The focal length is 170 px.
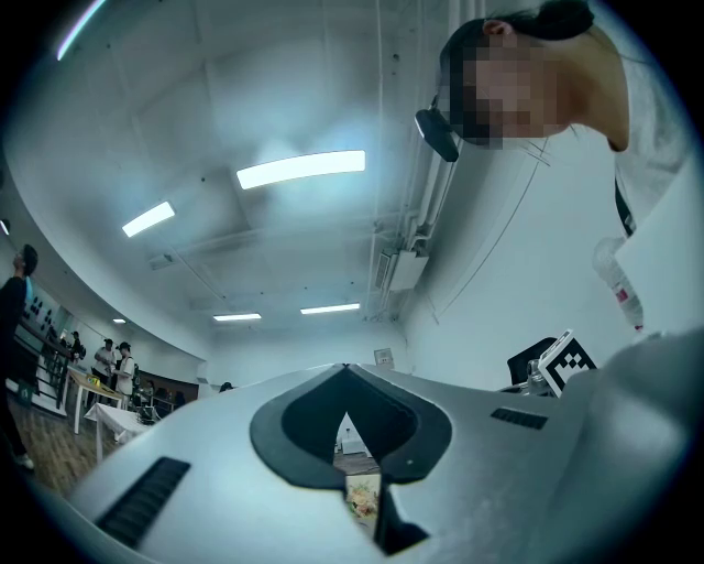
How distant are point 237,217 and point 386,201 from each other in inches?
94.01

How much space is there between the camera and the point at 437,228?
243.9 centimetres

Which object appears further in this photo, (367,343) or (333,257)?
(367,343)

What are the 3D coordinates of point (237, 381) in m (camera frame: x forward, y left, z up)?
(3.539, 2.980, -2.705)

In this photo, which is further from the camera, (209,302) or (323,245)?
(209,302)

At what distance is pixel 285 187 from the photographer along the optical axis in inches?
80.75

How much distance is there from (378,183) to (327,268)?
181.0cm

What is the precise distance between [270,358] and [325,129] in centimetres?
491.2

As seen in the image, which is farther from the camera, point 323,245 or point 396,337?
point 396,337

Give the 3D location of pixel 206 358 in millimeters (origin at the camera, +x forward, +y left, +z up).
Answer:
(3644, 4100, -2246)

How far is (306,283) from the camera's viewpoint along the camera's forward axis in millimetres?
3535

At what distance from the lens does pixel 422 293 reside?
124.06 inches

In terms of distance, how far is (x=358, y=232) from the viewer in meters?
2.68

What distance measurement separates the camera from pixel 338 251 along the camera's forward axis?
9.771 feet

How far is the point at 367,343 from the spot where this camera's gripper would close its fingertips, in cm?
443.7

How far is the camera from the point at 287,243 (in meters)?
2.67

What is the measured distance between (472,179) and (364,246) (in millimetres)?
1944

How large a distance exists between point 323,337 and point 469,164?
458.0cm

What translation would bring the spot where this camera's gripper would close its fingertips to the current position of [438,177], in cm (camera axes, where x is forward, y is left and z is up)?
(133.7, -93.4, 113.4)

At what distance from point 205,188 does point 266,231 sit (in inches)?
46.29

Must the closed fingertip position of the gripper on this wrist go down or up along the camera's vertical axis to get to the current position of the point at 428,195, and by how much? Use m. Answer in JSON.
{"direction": "up", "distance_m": 0.964}

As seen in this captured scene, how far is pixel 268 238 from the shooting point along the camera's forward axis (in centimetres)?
252.6

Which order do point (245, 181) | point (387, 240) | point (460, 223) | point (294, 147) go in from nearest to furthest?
point (245, 181), point (294, 147), point (460, 223), point (387, 240)

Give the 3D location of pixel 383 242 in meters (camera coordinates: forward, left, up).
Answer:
(2.696, -0.584, 0.636)

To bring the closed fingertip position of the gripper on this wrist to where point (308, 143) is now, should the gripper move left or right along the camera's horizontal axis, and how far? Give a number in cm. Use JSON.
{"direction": "left", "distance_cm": 50.1}

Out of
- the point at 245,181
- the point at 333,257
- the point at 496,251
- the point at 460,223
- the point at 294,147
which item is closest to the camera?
the point at 245,181

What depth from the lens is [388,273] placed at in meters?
2.74
